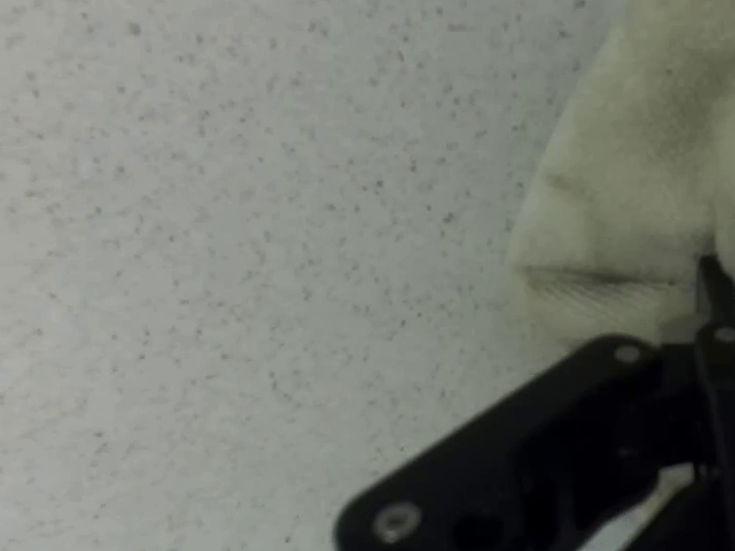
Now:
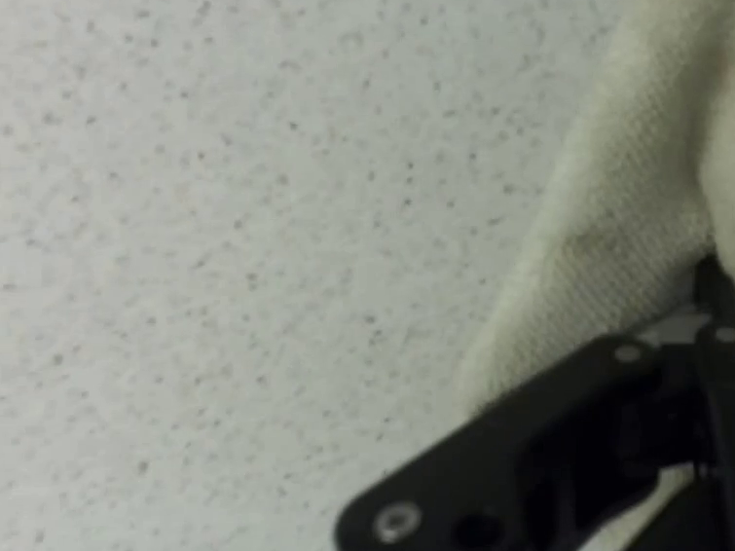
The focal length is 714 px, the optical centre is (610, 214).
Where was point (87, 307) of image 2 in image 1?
out of view
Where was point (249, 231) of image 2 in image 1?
[3, 363]
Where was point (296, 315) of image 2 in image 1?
[35, 425]
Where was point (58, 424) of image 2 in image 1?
out of view
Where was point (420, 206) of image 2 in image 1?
[151, 360]
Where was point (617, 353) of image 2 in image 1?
on the gripper
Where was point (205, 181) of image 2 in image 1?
out of view
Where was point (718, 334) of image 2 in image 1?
on the gripper
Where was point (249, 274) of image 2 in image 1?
out of view
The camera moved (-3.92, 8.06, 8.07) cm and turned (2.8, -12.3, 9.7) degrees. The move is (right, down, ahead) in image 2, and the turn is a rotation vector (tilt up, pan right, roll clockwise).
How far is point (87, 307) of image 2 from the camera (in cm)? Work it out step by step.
Match in image 1: out of view, so can't triangulate
Depth ≈ 17.5 cm
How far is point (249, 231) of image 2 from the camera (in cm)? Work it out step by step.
Match in image 1: (3, 363)
Lens distortion: small
Without the rotation = (3, 363) rotated by (-2.8, 12.3, -9.7) degrees = (253, 454)
Disparity in y = 454 − 231 = 223 px
Pixels from centre = 454 − 214 = 240 px
Depth = (focal length × move down − pixels from centre × move ahead) / disparity = (714 × 8.06 − 240 × 8.07) / 223 = (5754.84 − 1936.8) / 223 = 3818.04 / 223 = 17.1 cm
